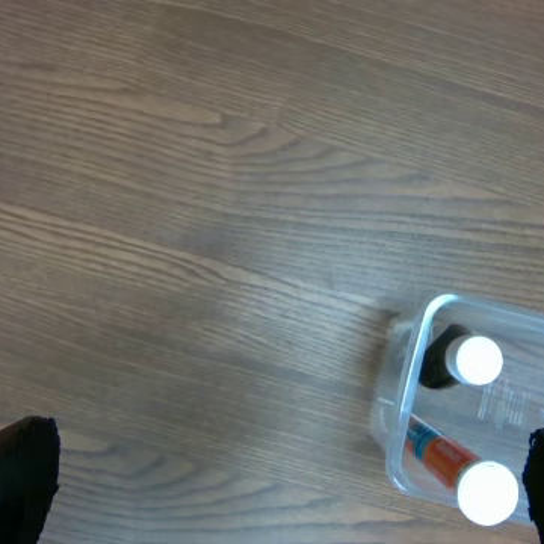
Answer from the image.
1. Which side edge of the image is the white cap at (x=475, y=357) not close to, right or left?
Left.
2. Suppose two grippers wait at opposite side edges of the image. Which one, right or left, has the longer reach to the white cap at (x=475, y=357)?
Left.
